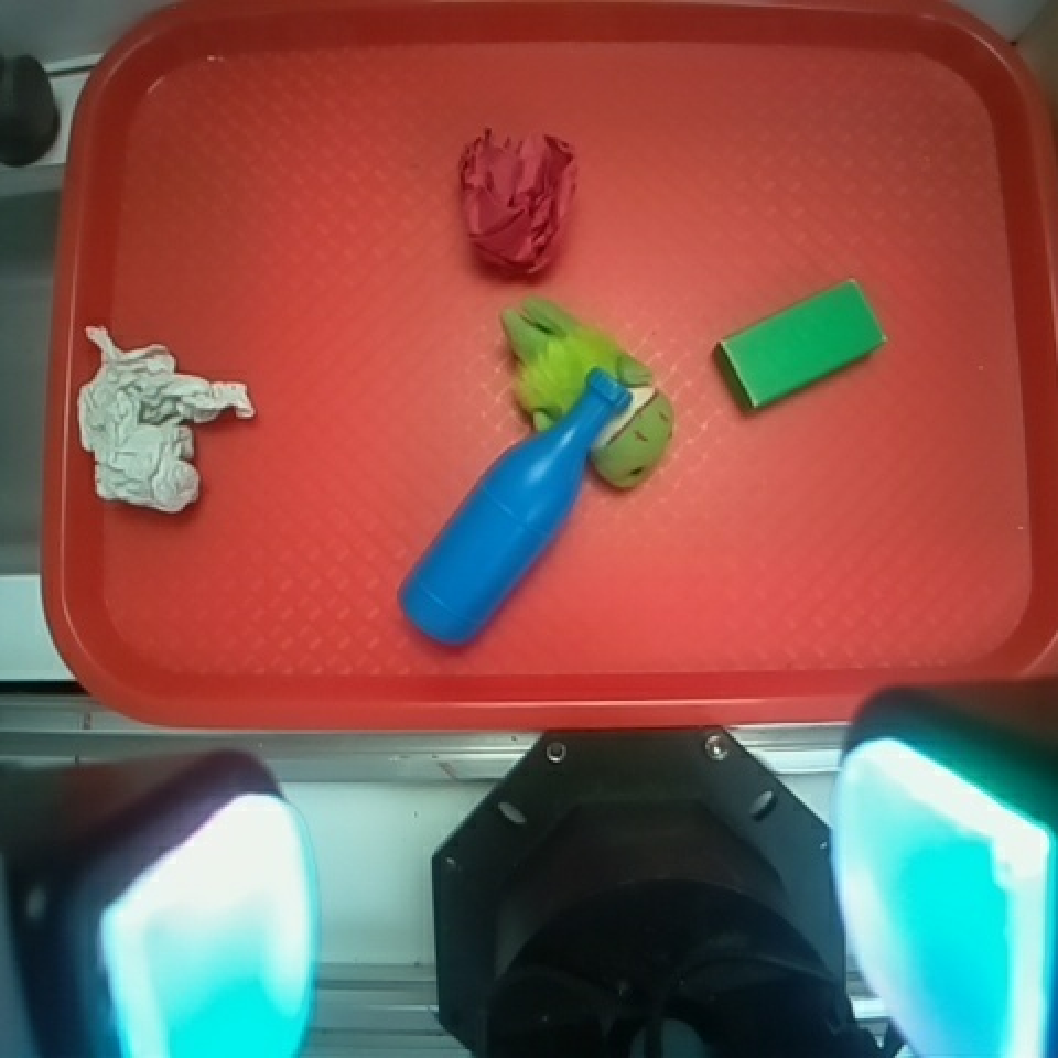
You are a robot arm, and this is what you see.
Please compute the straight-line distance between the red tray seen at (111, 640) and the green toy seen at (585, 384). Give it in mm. Roughly 204mm
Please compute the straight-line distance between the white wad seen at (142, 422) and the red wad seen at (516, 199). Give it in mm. Roughly 161mm
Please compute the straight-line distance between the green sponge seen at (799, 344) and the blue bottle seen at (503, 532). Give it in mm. Roughly 133mm
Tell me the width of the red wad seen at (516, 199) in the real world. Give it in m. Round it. Roughly 0.04m
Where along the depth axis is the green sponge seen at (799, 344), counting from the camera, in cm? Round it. Roughly 27cm
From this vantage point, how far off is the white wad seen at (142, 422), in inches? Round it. Roughly 10in
